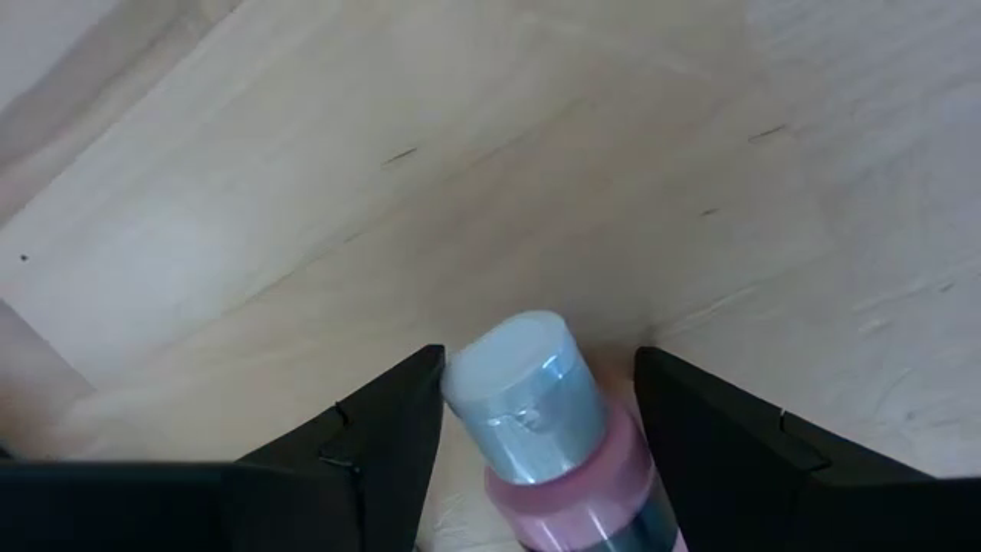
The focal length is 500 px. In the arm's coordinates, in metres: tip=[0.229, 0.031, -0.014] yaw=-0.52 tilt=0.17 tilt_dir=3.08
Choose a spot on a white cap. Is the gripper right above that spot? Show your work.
White cap: pixel (523, 397)
Going straight down, the gripper lands at: (541, 367)
Offset right in the picture ≈ -0.001 m
Offset up in the picture ≈ 0.010 m (measured in the arm's xy plane; from this camera angle, the point appears below the landing spot)
Picture right, in the arm's axes = (cos(yaw), sin(yaw)) = (cos(-0.52), sin(-0.52)) = (0.868, -0.497)
Picture up, in the arm's axes = (-sin(yaw), cos(yaw)) = (0.497, 0.868)
Move = offset right * picture right + offset up * picture up = -0.001 * (0.868, -0.497) + 0.010 * (0.497, 0.868) = (0.004, 0.009) m
New position = tip + move = (0.229, 0.031) + (0.004, 0.009) = (0.233, 0.040) m
Distance to move = sqrt(0.004^2 + 0.009^2) = 0.010 m
Lined up (within 0.02 m)? 0.010 < 0.02, so yes
